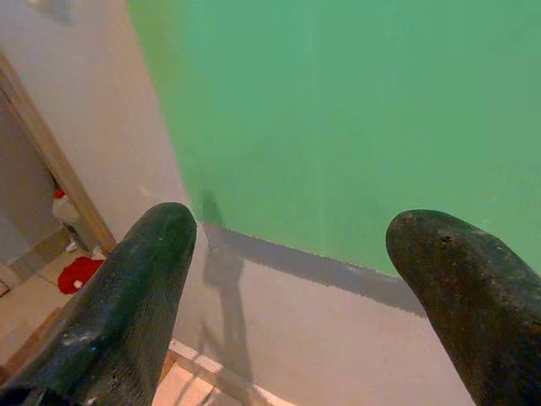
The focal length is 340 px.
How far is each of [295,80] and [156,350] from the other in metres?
0.223

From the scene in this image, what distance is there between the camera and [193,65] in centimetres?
29.7

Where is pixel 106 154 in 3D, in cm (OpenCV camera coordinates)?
(-23.4, -6.3, 49.1)

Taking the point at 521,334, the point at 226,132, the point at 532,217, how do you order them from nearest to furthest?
the point at 521,334, the point at 532,217, the point at 226,132

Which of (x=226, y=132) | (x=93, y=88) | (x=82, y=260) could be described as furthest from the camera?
(x=82, y=260)

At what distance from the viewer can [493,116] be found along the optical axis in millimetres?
200

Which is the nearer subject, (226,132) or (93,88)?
(226,132)

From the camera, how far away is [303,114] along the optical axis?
26.6 cm

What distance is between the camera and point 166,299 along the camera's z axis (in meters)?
0.075

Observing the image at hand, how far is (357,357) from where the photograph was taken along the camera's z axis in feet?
1.481

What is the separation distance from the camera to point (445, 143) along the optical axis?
22.2cm

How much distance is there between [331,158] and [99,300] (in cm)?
23.4

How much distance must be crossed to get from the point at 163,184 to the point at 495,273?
42.9 centimetres

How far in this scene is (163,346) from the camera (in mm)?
76

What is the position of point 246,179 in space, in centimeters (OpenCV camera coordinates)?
(-2.2, -1.8, 34.0)

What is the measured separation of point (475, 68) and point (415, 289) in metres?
0.164

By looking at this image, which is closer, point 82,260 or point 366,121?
point 366,121

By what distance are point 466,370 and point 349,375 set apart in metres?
0.483

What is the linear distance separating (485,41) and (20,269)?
1.433 meters

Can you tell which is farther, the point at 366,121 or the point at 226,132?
the point at 226,132

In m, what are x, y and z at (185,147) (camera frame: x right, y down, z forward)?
(-0.088, -0.054, 0.363)

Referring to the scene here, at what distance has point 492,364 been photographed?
6.3 centimetres

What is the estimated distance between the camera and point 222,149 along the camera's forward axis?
33.5 cm
